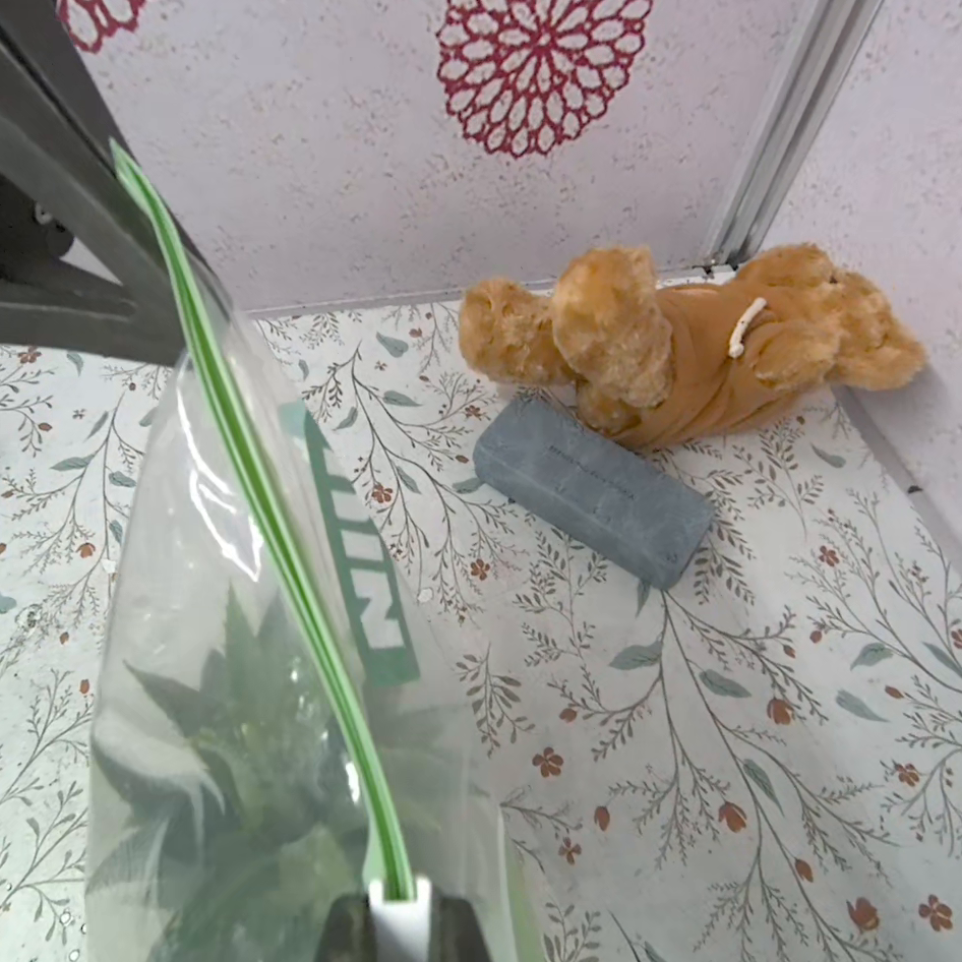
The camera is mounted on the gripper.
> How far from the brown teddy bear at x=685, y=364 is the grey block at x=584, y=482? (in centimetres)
Approx. 9.5 centimetres.
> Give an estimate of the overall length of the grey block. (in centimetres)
Approx. 16.0 centimetres.
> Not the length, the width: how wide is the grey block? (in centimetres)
Approx. 7.1 centimetres.
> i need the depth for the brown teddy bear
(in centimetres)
Approx. 44.8 centimetres.
